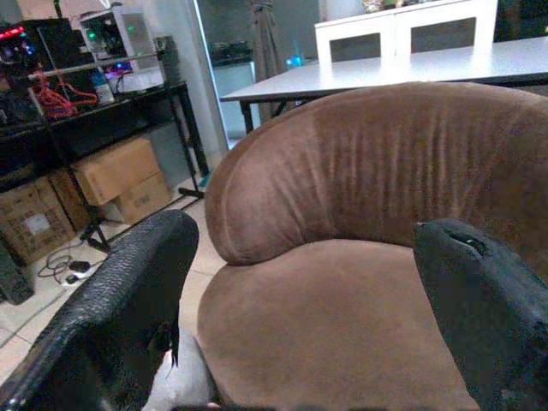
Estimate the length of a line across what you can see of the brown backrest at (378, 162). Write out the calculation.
True span ≈ 38.7 cm
Opposite edges: (376, 241), (381, 87)
Span in the image = sqrt((381 - 376)^2 + (241 - 87)^2) = 154 px
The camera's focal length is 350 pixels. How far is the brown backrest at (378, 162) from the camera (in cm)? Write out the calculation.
Distance from the camera = focal length * true span / span in the image = 350 * 38.7 / 154 = 88.0 cm
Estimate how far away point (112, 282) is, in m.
0.063
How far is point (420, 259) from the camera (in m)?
0.098
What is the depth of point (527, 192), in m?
0.606
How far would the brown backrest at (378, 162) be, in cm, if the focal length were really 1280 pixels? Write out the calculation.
Distance from the camera = focal length * true span / span in the image = 1280 * 38.7 / 154 = 321.7 cm
